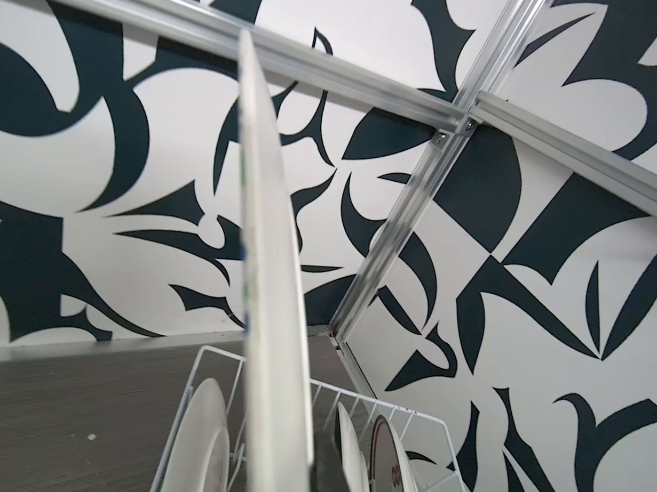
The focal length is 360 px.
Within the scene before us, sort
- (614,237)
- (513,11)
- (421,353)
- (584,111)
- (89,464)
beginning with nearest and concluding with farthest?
(89,464), (614,237), (584,111), (513,11), (421,353)

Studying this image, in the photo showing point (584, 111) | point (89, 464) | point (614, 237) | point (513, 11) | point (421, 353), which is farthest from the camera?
point (421, 353)

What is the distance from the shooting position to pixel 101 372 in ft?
1.464

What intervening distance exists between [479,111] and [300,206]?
27.5 cm

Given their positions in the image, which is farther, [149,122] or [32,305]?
[32,305]

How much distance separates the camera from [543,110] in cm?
46.9

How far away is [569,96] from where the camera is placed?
0.448 meters

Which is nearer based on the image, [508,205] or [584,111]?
[584,111]

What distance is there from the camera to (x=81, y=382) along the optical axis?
42.6cm

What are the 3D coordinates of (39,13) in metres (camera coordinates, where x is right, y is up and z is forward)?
(-0.242, 0.183, 0.280)

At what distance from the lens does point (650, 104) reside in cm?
39.0

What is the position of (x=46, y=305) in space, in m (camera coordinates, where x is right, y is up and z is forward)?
(-0.363, -0.071, 0.431)

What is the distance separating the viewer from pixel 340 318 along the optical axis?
2.375 feet

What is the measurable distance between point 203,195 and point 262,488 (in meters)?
0.429

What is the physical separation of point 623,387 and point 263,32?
1.615ft

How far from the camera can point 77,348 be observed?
466mm

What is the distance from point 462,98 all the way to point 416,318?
32.4 cm

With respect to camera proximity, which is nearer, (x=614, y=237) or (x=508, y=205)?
(x=614, y=237)

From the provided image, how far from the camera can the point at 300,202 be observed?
53.0 centimetres

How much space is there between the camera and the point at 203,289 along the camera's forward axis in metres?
0.539

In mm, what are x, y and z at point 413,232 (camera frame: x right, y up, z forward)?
(140, 21, 626)

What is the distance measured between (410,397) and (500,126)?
412 mm

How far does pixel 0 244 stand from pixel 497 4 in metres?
0.653
